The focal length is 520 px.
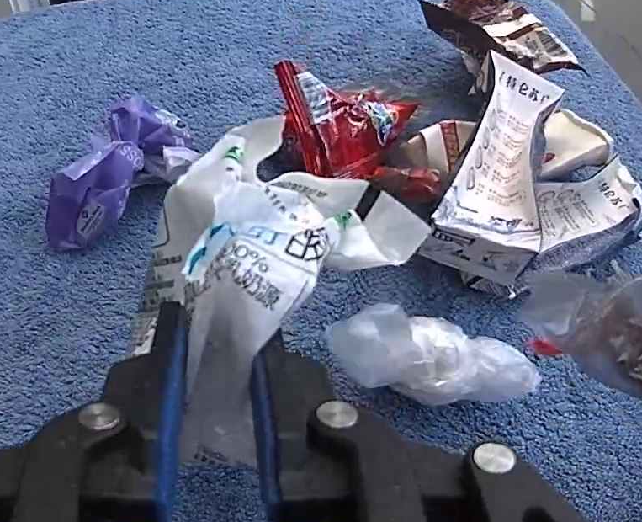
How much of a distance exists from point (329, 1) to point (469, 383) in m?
0.348

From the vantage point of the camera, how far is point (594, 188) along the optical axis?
0.921 ft

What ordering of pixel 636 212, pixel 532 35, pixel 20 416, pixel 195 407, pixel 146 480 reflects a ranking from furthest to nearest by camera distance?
pixel 532 35
pixel 636 212
pixel 20 416
pixel 195 407
pixel 146 480

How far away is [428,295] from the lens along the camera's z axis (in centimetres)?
25.9

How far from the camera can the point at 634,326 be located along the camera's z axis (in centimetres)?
12.4

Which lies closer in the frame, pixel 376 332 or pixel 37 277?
pixel 376 332

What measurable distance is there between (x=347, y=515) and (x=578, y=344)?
93 mm

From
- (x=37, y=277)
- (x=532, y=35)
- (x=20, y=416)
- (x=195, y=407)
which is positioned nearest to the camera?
(x=195, y=407)

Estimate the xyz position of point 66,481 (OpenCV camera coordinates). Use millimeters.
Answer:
(-35, 33, 64)

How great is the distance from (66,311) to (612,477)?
28.3cm

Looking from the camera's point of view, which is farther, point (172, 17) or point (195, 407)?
point (172, 17)

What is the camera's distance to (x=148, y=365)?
0.321 ft

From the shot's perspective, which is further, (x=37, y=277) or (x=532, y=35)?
(x=532, y=35)

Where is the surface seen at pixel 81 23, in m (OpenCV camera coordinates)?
(-0.201, -0.201, 0.372)

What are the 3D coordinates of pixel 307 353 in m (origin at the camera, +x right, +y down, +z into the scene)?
(-0.005, 0.042, 0.236)

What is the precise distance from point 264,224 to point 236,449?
0.056 meters

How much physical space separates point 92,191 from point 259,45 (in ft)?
0.634

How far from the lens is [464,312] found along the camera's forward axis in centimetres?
25.6

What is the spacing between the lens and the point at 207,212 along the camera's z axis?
13.3 cm

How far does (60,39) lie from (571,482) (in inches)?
18.33

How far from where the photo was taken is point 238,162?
0.148m

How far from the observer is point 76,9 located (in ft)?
1.258

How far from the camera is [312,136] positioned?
0.237 meters
